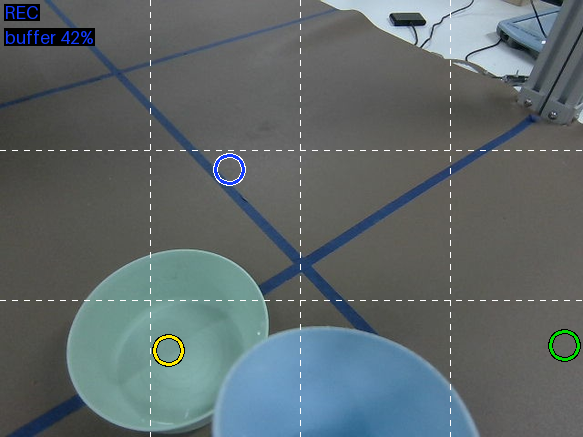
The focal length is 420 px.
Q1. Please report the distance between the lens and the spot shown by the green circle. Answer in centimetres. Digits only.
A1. 30.6

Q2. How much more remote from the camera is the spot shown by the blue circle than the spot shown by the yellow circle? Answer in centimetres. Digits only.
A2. 14.2

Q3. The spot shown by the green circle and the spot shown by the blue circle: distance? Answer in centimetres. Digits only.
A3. 32.6

